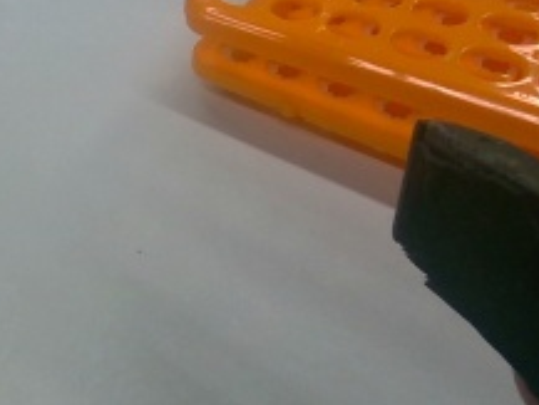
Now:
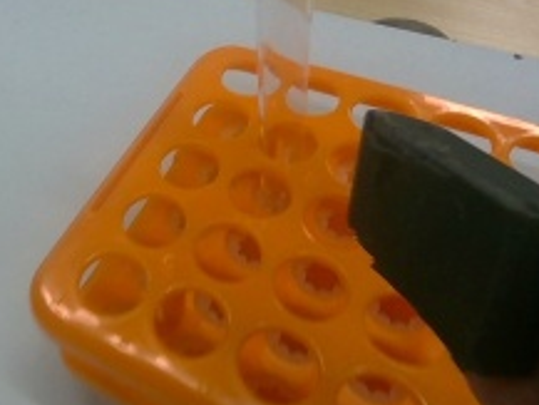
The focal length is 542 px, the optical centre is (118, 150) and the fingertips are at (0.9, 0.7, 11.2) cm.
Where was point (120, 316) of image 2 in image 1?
[249, 12]
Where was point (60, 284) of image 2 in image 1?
out of view
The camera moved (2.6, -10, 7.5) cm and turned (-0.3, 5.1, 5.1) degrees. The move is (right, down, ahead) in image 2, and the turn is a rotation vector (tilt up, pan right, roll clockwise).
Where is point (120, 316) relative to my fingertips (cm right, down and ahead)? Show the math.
Match in image 1: (249, 12)
Lens distortion: small
Corrected for the turn = (249, 12) rotated by (0.3, -5.1, -5.1) degrees = (186, 2)
Parallax in y = 2 - 316 = -314 px
Pixels from centre = 2 - 150 = -148 px
Depth = (focal length × move down - pixels from centre × move ahead) / parallax = (542 × (-10) - (-148) × 7.5) / (-314) = (-5420 - (-1110)) / (-314) = -4310 / (-314) = 13.7 cm
Right of the camera = (x - centre x) × depth / focal length = (120 - 118) × 13.7 / 542 = 0.1 cm
Down from the camera = (y - centre y) × depth / focal length = (316 - 150) × 13.7 / 542 = 4.2 cm
Offset = (right, down, depth) - fingertips = (0.1, 4.2, 13.7) - (0.9, 0.7, 11.2) = (-0.8, 3.5, 2.5) cm
Between the fingers? no
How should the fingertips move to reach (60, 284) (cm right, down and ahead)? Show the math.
Match in image 1: out of view, so can't triangulate
Estimated depth ≈ 14.3 cm
Right of the camera = (x - centre x) × depth / focal length = (60 - 118) × 14.3 / 542 = -1.5 cm
Down from the camera = (y - centre y) × depth / focal length = (284 - 150) × 14.3 / 542 = 3.5 cm
Offset = (right, down, depth) - fingertips = (-1.5, 3.5, 14.3) - (0.9, 0.7, 11.2) = (-2.4, 2.8, 3.1) cm
Between the fingers? no
